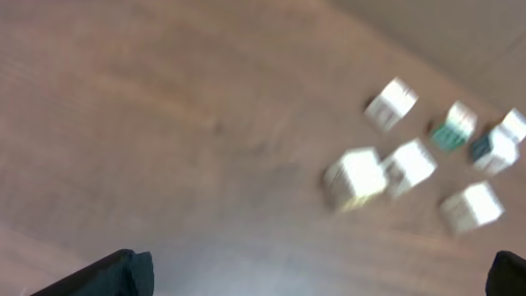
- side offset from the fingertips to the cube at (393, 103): Right by 7.9 centimeters
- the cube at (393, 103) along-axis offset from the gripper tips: 22.9 centimeters
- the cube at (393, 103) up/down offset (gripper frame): Down by 2.6 centimeters
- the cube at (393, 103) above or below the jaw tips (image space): Above
